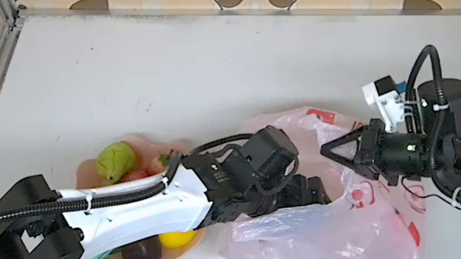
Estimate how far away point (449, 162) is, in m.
0.618
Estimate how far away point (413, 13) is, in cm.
124.1
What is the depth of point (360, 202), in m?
0.750
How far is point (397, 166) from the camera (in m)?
0.683
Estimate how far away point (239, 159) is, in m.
0.666
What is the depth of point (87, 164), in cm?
89.9
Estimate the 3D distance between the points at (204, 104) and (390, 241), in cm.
44.7
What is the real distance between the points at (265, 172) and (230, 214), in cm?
7.2
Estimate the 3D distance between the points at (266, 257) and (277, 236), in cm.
6.8
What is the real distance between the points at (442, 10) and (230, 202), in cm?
87.9
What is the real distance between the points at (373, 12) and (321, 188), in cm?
61.9
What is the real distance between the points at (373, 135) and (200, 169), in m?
0.236
